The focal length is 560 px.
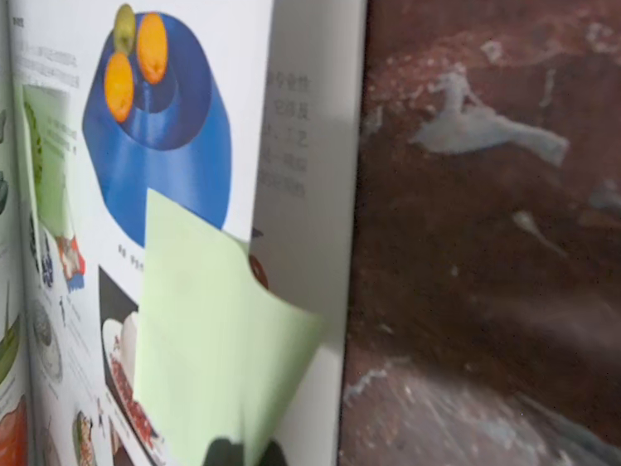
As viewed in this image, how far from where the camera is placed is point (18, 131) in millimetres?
206

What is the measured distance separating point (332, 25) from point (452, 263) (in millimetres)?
49

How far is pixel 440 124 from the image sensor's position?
0.10 meters

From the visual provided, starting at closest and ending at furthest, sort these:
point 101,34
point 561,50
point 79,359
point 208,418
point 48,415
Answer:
point 561,50, point 208,418, point 101,34, point 79,359, point 48,415

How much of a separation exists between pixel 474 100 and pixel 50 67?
0.14 metres

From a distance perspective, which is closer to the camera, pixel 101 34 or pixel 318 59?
pixel 318 59

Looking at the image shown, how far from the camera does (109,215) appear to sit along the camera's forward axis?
6.05 inches

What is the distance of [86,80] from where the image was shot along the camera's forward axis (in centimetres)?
15.9

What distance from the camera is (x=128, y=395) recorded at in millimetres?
154

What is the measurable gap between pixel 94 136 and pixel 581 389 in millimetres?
132

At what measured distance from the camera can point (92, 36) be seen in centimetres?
15.4

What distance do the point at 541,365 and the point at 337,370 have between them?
4.5 cm

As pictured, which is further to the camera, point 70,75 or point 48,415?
point 48,415

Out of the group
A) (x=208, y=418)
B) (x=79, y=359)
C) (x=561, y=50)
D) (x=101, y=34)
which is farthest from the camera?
(x=79, y=359)

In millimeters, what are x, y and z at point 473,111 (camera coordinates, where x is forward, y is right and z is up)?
(98, 28, 20)

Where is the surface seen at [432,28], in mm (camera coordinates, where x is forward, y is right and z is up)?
(99, 21, 34)

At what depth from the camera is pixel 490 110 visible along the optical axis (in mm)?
96

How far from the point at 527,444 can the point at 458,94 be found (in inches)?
2.27

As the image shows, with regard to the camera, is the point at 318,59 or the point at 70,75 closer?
the point at 318,59

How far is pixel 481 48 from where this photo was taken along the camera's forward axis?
95 mm

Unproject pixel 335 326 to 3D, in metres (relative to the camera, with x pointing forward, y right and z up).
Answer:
(0.129, 0.005, -0.018)

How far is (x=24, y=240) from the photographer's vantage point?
21.9cm

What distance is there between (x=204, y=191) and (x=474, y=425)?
0.217 feet
